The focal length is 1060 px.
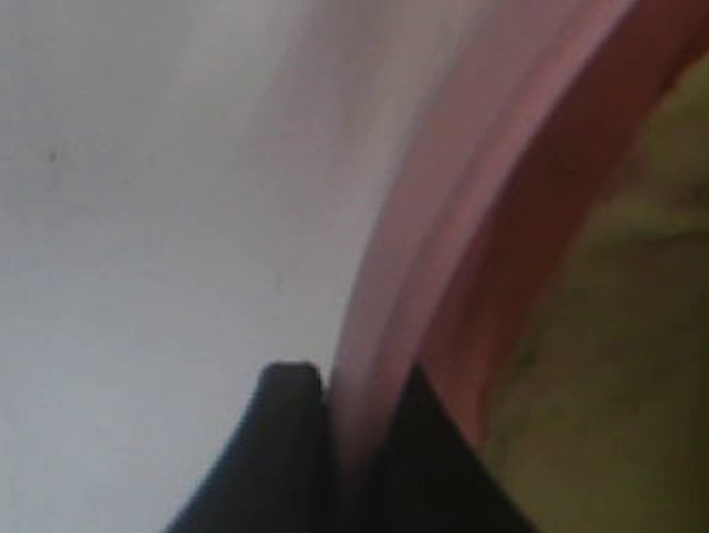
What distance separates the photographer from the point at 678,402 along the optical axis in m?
0.129

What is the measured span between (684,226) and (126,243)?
0.292 ft

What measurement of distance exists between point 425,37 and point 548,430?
0.072 meters

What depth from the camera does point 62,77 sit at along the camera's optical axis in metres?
0.156

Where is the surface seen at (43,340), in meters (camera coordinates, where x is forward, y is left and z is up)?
(0.175, 0.051, -0.012)

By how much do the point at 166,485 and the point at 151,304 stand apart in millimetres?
37

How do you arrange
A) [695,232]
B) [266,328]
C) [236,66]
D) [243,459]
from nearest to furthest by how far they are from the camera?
[243,459]
[695,232]
[236,66]
[266,328]

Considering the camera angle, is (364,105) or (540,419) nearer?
(540,419)

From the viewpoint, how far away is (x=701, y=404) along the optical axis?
130 millimetres

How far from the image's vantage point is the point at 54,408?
0.181 metres

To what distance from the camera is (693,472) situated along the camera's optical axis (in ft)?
0.434

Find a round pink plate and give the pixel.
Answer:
[506, 100]

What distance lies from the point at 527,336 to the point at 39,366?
0.089 meters

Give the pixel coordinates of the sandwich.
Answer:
[673, 332]

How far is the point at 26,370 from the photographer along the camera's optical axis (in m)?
0.176

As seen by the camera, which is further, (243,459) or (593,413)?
(593,413)

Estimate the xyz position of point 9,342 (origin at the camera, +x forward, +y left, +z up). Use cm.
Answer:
(17.3, 5.6, -1.2)

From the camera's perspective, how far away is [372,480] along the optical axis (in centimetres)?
9.6

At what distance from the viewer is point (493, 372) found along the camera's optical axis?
0.125 metres
